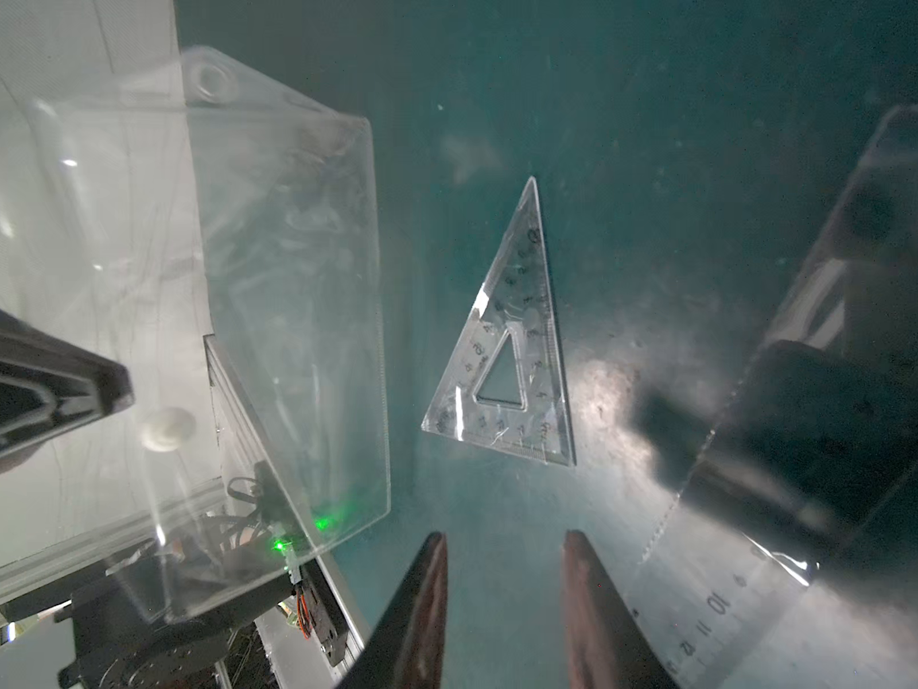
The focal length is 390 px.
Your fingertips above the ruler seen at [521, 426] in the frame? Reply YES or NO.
NO.

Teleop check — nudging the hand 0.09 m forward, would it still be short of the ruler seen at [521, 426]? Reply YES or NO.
NO.

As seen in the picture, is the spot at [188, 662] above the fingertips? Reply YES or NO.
NO.

